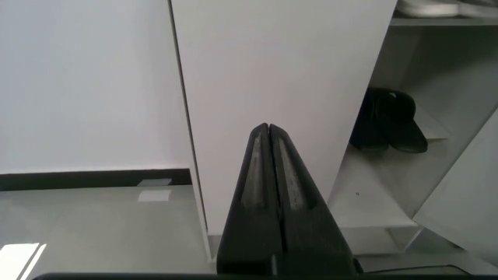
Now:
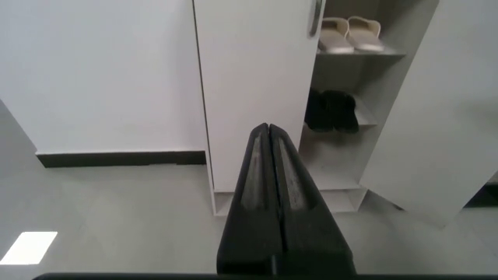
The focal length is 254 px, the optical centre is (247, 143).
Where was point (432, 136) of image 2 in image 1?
out of view
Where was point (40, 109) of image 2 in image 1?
out of view
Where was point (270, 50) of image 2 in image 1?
[305, 26]
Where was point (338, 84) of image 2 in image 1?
[380, 81]
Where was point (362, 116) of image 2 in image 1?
[425, 127]
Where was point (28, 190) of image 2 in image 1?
out of view
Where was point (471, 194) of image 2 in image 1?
out of view
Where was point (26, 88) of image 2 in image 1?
out of view
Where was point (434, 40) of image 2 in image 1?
out of view
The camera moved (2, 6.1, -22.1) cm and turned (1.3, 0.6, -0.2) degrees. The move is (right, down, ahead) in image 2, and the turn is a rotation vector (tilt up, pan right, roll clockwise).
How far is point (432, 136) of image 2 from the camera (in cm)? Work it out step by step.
Match in image 1: out of view, so can't triangulate
Estimated depth ≈ 60.3 cm
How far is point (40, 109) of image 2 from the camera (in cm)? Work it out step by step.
Match in image 1: out of view, so can't triangulate
Estimated depth ≈ 84.5 cm
